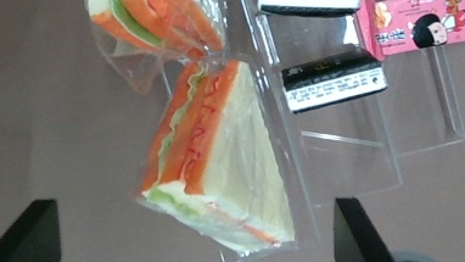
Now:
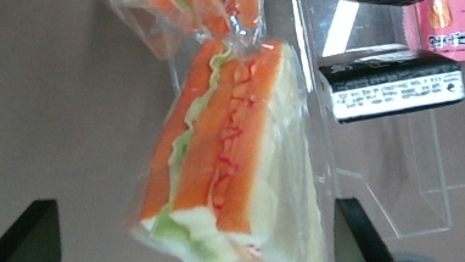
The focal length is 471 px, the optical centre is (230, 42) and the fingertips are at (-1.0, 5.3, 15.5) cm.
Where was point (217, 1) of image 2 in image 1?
[188, 40]
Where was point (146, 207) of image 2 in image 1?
[144, 184]
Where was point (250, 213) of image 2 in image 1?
[203, 182]
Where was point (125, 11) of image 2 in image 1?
[118, 62]
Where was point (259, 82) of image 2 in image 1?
[219, 94]
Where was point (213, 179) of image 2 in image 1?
[185, 163]
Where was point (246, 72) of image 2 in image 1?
[212, 86]
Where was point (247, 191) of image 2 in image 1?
[203, 169]
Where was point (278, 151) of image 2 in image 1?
[228, 141]
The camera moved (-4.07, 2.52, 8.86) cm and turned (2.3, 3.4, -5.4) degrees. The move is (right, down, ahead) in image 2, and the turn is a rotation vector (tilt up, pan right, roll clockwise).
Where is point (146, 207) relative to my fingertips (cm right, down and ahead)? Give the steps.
Same point in image 1: (144, 184)
Lens distortion: small
Without the rotation = (144, 184) rotated by (-2.3, -3.4, 5.4) degrees = (99, 197)
Disparity in x = 99 - 146 = -47 px
Pixels from centre = 99 - 230 = -131 px
Depth = (focal length * move right - pixels from centre * move ahead) / disparity = (471 * (-4.07) - (-131) * 8.86) / (-47) = (-1916.97 - (-1160.66)) / (-47) = -756.31 / (-47) = 16.1 cm
Right of the camera = (x - centre x) * depth / focal length = (146 - 230) * 16.1 / 471 = -2.9 cm
Down from the camera = (y - centre y) * depth / focal length = (207 - 42) * 16.1 / 471 = 5.6 cm
Offset = (right, down, depth) - fingertips = (-2.9, 5.6, 16.1) - (-1.0, 5.3, 15.5) = (-1.9, 0.3, 0.6) cm
Between the fingers? maybe
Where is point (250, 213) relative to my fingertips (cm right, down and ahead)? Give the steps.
Same point in image 1: (203, 182)
Lens distortion: small
Without the rotation = (203, 182) rotated by (-2.3, -3.4, 5.4) degrees = (160, 199)
Disparity in x = 160 - 250 = -90 px
Pixels from centre = 160 - 230 = -70 px
Depth = (focal length * move right - pixels from centre * move ahead) / disparity = (471 * (-4.07) - (-70) * 8.86) / (-90) = (-1916.97 - (-620.2)) / (-90) = -1296.77 / (-90) = 14.4 cm
Right of the camera = (x - centre x) * depth / focal length = (250 - 230) * 14.4 / 471 = 0.6 cm
Down from the camera = (y - centre y) * depth / focal length = (213 - 42) * 14.4 / 471 = 5.2 cm
Offset = (right, down, depth) - fingertips = (0.6, 5.2, 14.4) - (-1.0, 5.3, 15.5) = (1.6, -0.1, -1.1) cm
Between the fingers? yes
